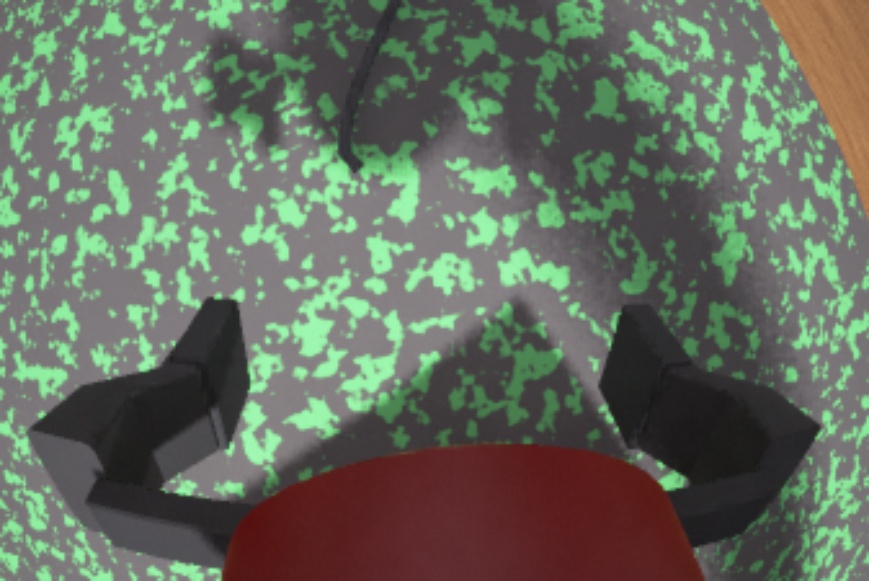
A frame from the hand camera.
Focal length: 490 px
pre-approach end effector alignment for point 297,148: left by 2.0 inches, up by 0.7 inches
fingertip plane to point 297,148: 4.5 inches
